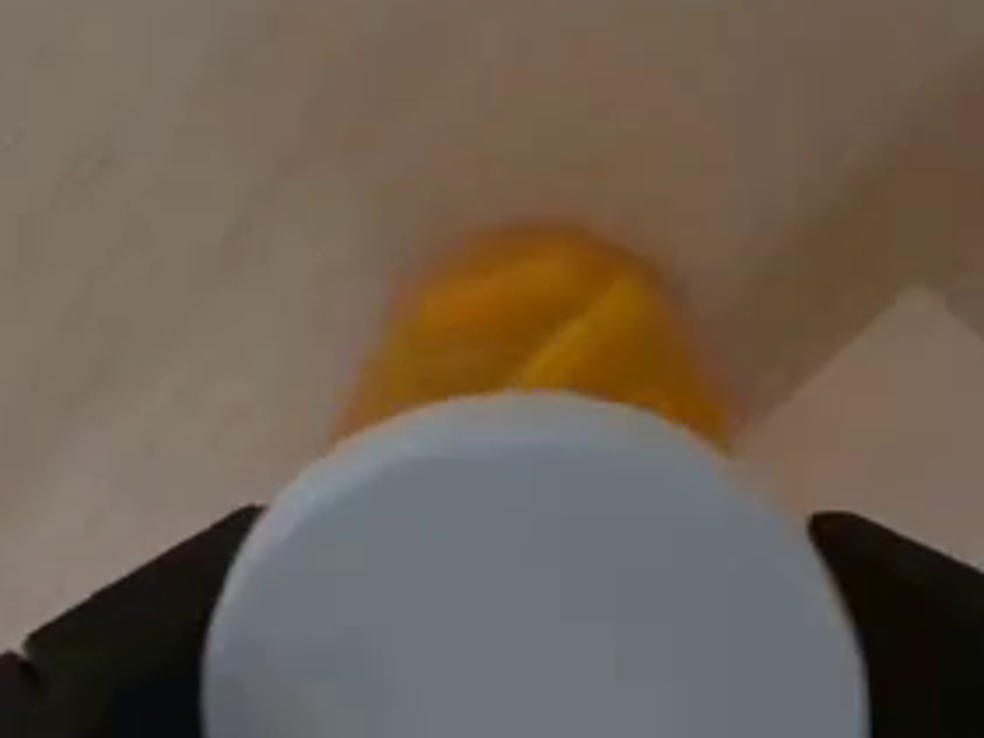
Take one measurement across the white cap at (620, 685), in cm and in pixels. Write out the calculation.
Real size ≈ 4.4 cm
Endpoints: (201, 685), (863, 685)
Apparent size = 863 − 201 = 662 px
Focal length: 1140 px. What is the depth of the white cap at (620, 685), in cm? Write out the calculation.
Distance = focal length × real size ÷ apparent size = 1140 × 4.4 ÷ 662 = 7.6 cm
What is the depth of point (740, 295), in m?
0.13
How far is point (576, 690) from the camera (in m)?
0.08
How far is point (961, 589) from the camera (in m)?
0.09
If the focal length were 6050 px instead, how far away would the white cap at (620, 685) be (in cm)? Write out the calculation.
Distance = focal length × real size ÷ apparent size = 6050 × 4.4 ÷ 662 = 40.2 cm
